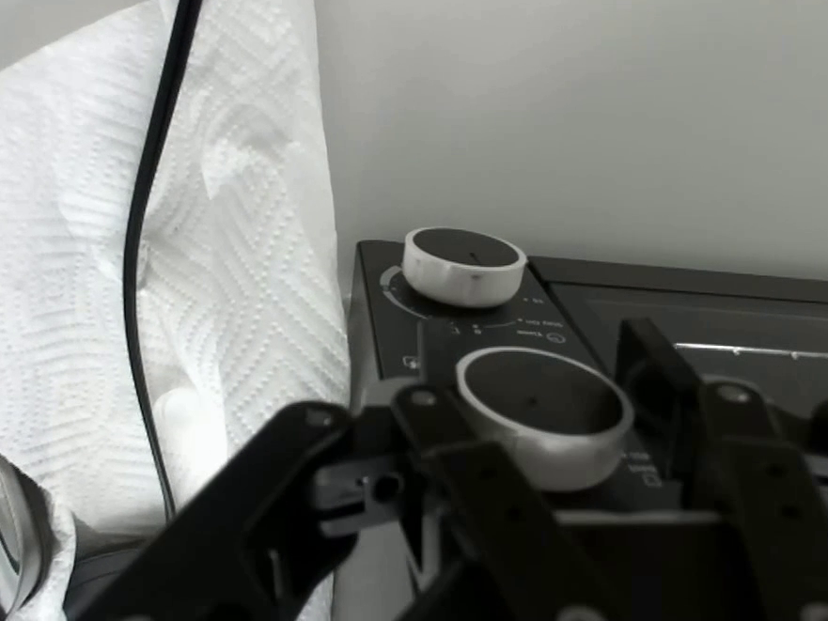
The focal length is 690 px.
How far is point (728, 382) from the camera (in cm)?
13.1
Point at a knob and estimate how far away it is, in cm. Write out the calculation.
Position in the image: (462, 265)
Edges: (403, 256), (520, 280)
Size in the image = √((520 - 403)² + (280 - 256)²) = 119 px
Physical size ≈ 4.0 cm
Distance = focal length × physical size / size in the image = 690 × 4.0 / 119 = 23.2 cm
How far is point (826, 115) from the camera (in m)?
0.32
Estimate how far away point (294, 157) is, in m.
0.23
